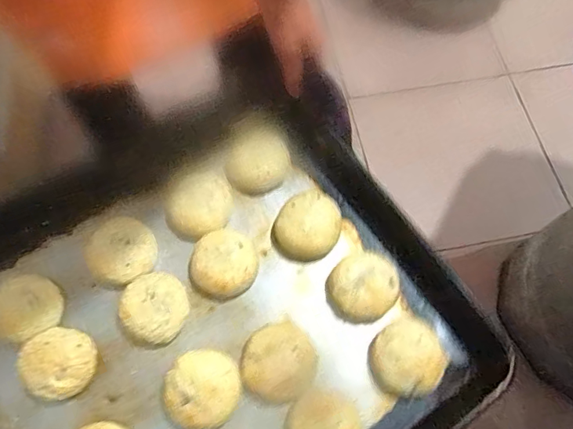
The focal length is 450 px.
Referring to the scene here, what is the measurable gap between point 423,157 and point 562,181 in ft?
1.112

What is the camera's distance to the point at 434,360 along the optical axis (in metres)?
0.412

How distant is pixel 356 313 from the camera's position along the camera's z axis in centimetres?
43.1

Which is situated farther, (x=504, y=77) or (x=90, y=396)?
(x=504, y=77)

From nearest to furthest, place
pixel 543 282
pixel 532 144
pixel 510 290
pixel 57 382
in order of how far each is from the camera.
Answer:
1. pixel 57 382
2. pixel 543 282
3. pixel 510 290
4. pixel 532 144

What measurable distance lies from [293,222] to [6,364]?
306mm

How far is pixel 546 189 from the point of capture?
3.245 ft

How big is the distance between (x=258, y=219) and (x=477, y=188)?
0.809m

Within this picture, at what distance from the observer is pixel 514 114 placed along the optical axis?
1091mm

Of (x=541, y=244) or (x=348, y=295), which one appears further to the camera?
(x=541, y=244)

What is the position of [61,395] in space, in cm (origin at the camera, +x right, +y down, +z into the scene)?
(-19.9, 16.0, 40.0)

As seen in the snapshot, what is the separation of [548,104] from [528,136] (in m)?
0.085

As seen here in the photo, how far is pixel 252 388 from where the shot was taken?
404 millimetres

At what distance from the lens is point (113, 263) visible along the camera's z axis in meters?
0.435

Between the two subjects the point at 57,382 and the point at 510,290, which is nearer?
the point at 57,382

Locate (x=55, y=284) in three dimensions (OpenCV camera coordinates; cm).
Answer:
(-22.6, 6.9, 44.4)

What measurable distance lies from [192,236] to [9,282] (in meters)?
0.178

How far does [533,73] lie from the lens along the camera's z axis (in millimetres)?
1099

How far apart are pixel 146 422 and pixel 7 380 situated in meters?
0.140

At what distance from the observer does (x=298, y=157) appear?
51.1cm

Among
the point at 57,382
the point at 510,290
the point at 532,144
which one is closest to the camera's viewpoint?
the point at 57,382

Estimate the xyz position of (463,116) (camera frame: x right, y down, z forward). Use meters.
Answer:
(0.458, -0.255, 1.173)

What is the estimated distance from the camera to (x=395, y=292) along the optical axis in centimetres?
43.5
